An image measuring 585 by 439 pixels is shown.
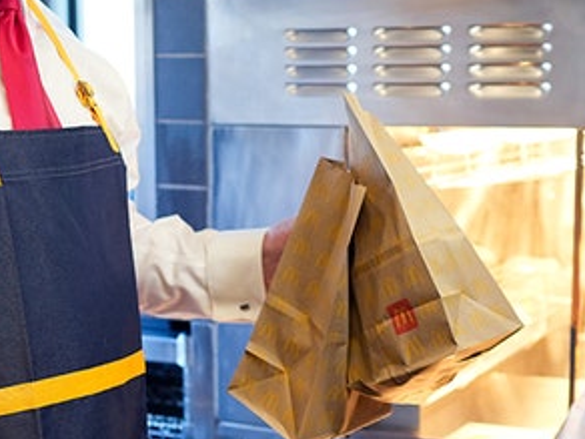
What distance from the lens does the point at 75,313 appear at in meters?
1.44

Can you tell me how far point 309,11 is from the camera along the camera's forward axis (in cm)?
220

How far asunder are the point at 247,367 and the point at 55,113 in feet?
1.51

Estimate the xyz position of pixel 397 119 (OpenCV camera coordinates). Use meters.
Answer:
(0.18, -0.17, 2.14)

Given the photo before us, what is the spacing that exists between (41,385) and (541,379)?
3.85ft

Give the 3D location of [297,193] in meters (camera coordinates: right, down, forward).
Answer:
(0.01, -0.05, 2.26)

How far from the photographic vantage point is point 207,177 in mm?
2353

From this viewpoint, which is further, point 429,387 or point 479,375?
point 479,375

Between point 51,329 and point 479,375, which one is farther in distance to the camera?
point 479,375

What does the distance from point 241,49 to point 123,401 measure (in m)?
0.93

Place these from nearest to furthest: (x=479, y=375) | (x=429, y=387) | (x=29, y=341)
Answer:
(x=29, y=341) → (x=429, y=387) → (x=479, y=375)

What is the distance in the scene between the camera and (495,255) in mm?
2339

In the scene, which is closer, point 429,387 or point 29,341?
point 29,341

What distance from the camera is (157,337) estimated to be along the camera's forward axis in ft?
8.55

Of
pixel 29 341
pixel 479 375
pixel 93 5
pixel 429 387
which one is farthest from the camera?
pixel 93 5

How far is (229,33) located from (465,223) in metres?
0.55

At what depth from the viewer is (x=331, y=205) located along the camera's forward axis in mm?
1706

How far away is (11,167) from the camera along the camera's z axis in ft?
4.56

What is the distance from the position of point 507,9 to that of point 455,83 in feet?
0.50

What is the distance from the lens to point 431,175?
226 centimetres

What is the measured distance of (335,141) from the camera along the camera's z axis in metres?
2.20

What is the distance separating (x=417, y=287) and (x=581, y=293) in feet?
1.88

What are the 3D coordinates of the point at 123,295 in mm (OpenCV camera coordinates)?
(-207, 93, 1542)
